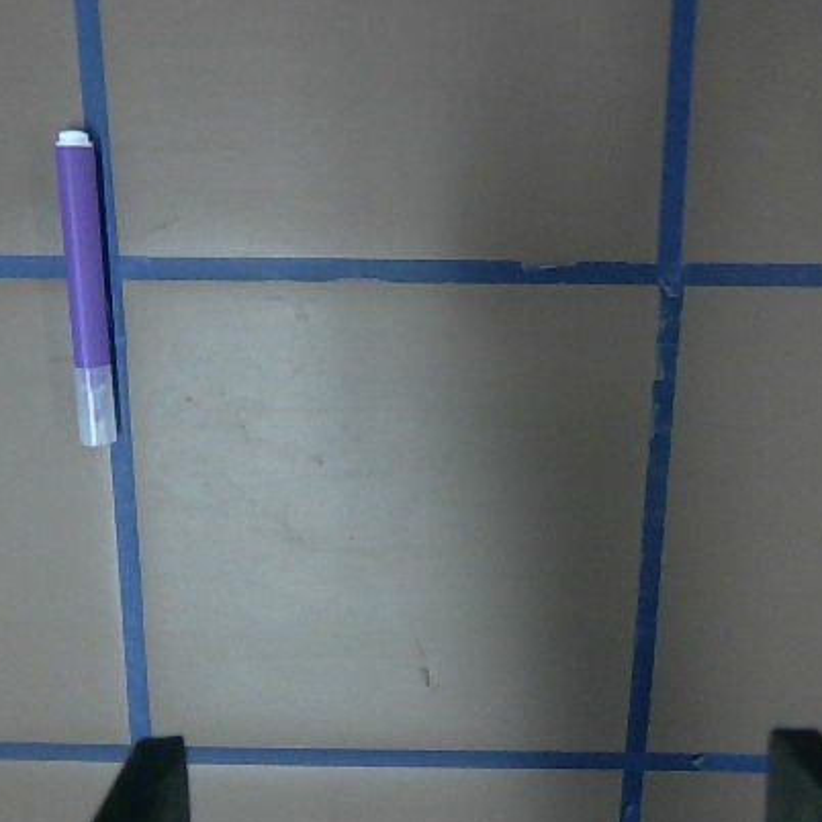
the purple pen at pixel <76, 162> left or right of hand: left
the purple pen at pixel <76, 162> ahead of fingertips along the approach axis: 9.6 in
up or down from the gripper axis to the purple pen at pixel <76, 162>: up
